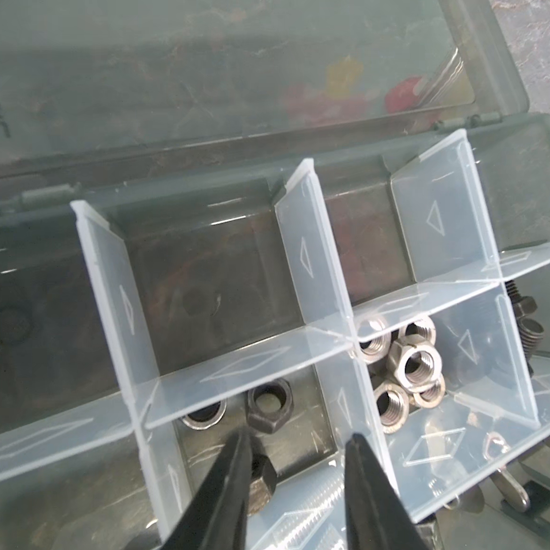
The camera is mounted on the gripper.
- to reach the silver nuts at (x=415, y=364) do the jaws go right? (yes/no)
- Yes
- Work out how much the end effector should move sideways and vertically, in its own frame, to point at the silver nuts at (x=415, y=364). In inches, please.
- Right 2.6 in; down 1.1 in
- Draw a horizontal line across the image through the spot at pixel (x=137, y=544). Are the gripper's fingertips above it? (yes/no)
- Yes
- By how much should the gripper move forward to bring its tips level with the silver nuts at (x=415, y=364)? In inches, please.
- 2.7 in
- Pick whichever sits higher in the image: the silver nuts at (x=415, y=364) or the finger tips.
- The silver nuts at (x=415, y=364)
